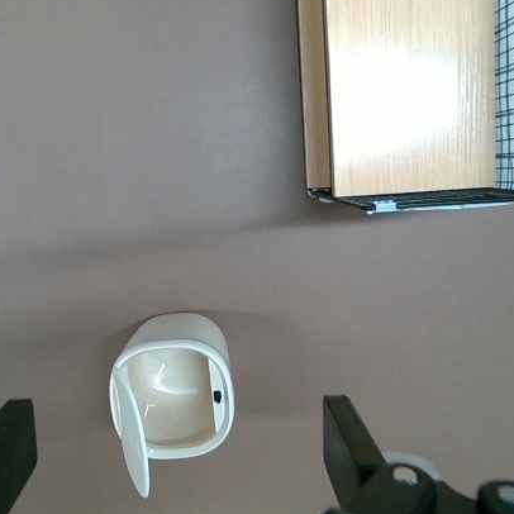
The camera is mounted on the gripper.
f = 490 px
If you read the photo like a line of Hebrew text, does the lid come before or after the middle? after
Would the lid be left of centre in a horizontally flipped copy of this image? no
